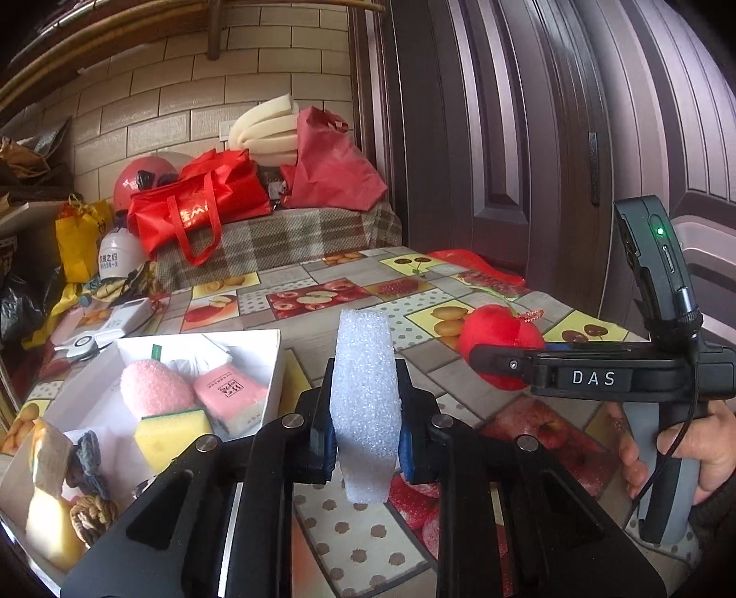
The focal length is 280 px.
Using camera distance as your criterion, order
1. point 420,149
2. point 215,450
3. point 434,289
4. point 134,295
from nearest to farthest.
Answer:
point 215,450 < point 434,289 < point 134,295 < point 420,149

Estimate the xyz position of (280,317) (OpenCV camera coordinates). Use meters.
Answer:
(-0.125, 0.025, 0.412)

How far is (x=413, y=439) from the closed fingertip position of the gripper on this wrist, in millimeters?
58

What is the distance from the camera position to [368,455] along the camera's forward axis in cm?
8.5

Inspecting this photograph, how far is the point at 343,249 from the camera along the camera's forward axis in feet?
2.628

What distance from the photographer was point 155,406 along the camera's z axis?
165 millimetres

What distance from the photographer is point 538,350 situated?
0.429 ft

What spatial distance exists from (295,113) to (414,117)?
0.377 m

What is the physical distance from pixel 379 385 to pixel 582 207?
55.5 cm

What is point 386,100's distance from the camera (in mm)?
792

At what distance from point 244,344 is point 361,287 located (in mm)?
269

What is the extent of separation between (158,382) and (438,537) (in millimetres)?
230

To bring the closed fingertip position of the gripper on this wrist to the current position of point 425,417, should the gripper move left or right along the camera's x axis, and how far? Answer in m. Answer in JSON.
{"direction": "right", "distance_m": 0.020}

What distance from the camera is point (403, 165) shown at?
2.718ft

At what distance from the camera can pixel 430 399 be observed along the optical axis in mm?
93

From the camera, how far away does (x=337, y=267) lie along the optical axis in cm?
62.8

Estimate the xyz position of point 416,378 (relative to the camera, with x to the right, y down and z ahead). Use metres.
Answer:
(0.052, 0.077, 0.270)

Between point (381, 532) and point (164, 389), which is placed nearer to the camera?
point (381, 532)

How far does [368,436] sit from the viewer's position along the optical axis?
79mm

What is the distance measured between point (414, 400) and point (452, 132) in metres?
0.982

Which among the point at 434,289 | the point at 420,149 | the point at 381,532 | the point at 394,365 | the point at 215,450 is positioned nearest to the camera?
the point at 215,450

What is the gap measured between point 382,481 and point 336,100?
1290 mm

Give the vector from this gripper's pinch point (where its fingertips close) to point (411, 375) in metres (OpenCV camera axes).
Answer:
(0.047, 0.040, 0.145)

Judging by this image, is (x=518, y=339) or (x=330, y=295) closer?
(x=518, y=339)

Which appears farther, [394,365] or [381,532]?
[381,532]

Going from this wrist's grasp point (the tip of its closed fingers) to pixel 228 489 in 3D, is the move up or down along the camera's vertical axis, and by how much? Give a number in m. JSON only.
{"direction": "down", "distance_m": 0.019}

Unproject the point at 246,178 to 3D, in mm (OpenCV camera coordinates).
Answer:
(-323, -336, 681)
